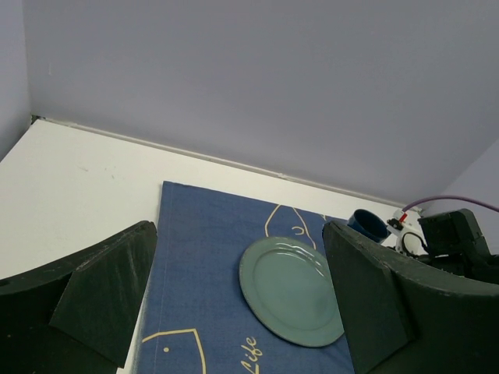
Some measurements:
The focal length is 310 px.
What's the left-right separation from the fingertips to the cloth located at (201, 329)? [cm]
Left 6.6 centimetres.
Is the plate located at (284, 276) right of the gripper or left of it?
Right.
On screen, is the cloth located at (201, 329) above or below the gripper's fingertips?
Below.
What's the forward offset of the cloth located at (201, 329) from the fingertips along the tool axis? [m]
0.039 metres.
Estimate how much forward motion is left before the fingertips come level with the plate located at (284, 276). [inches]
5.9 inches.
